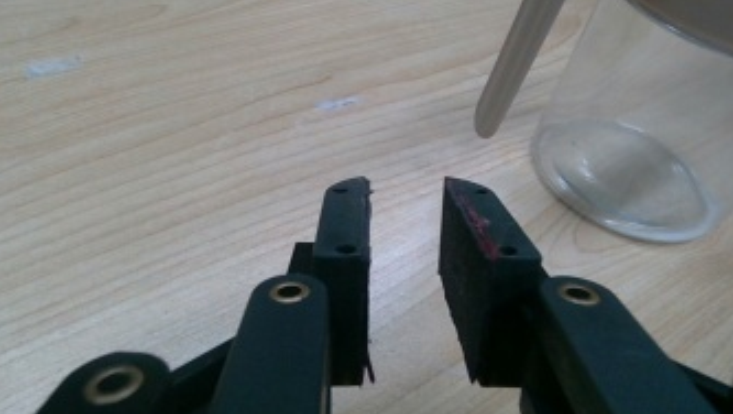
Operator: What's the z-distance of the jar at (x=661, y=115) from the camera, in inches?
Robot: 5.8 inches
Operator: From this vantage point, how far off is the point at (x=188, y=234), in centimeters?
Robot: 15.7 centimeters
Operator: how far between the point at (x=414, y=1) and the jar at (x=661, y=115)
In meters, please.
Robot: 0.185 meters
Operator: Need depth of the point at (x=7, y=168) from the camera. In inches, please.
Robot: 6.5 inches
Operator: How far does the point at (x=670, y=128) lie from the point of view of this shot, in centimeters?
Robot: 14.9 centimeters
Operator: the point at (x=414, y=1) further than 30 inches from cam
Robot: no
